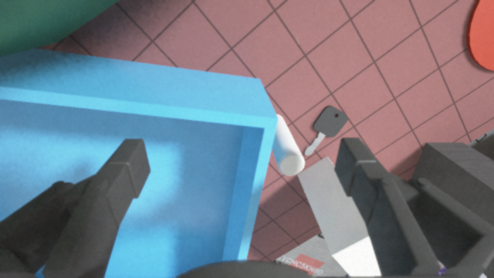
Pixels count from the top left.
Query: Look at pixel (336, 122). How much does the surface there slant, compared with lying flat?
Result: About 0 degrees.
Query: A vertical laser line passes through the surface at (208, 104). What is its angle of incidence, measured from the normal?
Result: About 90 degrees.
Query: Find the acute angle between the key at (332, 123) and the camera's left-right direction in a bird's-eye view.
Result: About 60 degrees.
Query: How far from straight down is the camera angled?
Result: About 28 degrees.
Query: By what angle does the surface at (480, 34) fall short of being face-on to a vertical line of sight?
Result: About 0 degrees.
